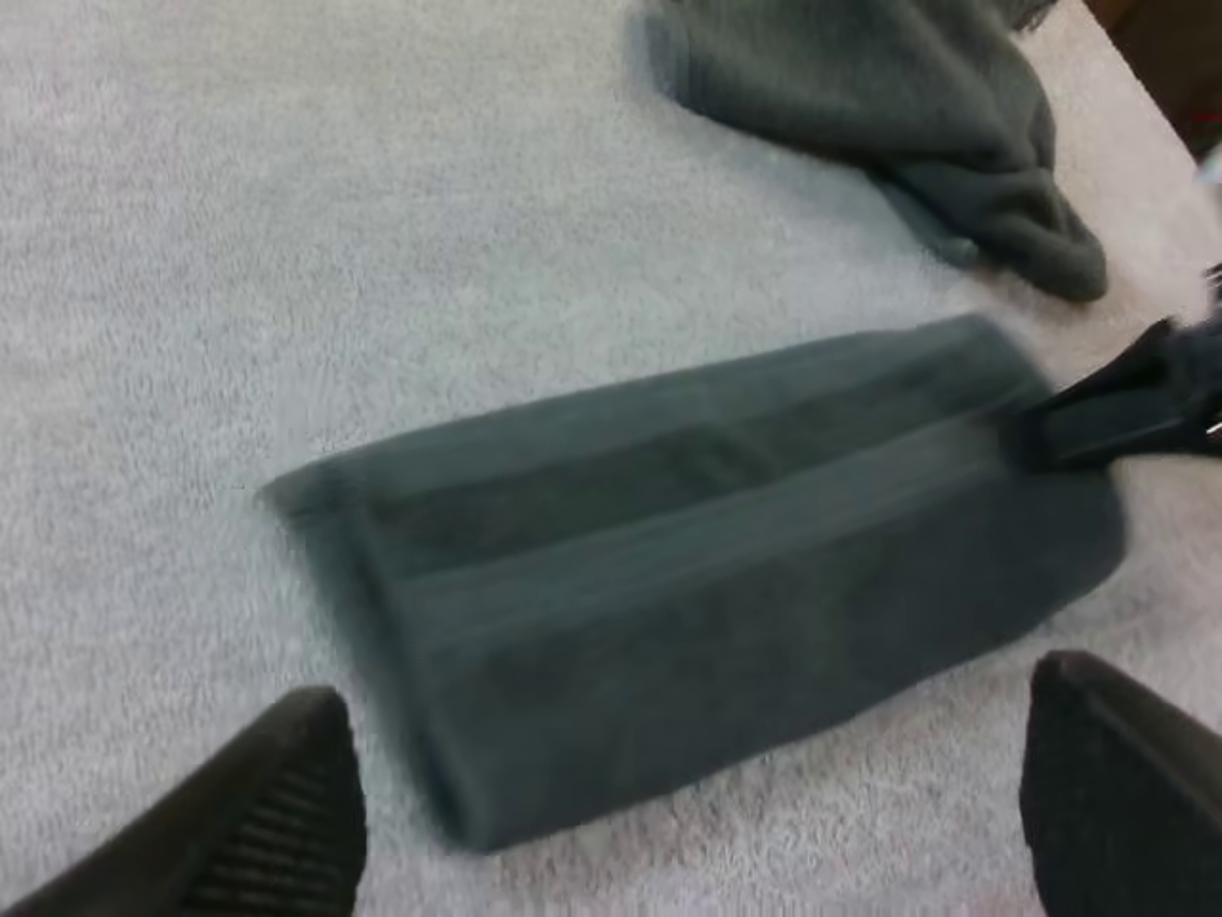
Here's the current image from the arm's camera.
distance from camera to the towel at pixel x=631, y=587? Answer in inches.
It's 14.9 inches away.
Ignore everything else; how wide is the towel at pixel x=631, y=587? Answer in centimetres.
About 13.8 centimetres, judging by the image.
